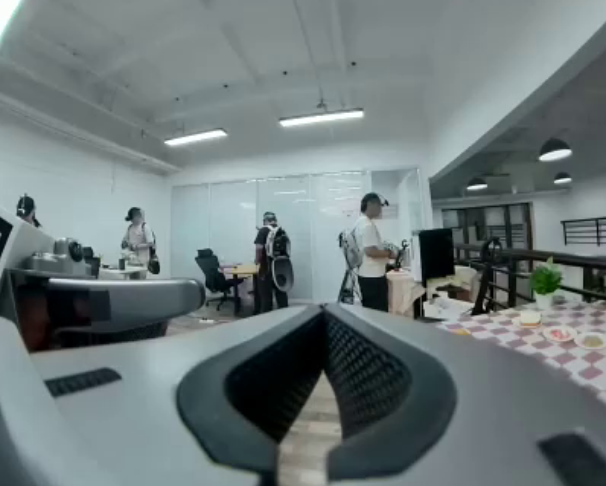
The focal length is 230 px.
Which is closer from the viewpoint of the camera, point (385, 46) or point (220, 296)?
point (385, 46)

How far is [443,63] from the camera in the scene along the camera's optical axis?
209.3 cm

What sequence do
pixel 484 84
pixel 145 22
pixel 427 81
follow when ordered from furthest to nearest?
pixel 427 81
pixel 145 22
pixel 484 84

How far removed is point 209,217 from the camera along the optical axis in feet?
15.336

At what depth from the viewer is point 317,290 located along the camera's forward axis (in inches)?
166.21

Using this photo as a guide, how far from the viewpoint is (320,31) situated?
2.127 m

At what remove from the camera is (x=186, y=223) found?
189.83 inches

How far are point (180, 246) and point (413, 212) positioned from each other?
494.0 cm

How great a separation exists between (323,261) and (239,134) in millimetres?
3099

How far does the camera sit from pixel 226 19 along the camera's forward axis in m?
1.926

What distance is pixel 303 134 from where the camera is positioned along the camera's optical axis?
4071 millimetres

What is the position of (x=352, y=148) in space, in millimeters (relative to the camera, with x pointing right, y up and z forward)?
(903, 1718, 3881)

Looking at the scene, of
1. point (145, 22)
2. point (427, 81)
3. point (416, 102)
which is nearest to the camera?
point (145, 22)

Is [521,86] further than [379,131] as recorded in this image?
No

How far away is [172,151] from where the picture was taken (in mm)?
4796

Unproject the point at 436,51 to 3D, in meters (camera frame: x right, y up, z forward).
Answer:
(1.872, 2.643, 2.186)

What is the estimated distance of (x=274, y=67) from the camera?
286.2cm

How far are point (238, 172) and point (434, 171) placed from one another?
3767 mm

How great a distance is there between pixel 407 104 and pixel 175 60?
13.353 feet

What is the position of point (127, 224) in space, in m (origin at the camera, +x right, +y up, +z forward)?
(-3.482, 0.222, 4.024)

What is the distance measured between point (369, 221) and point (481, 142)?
1.568 metres

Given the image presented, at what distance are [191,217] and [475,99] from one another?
5.343m

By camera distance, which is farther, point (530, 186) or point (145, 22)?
point (530, 186)
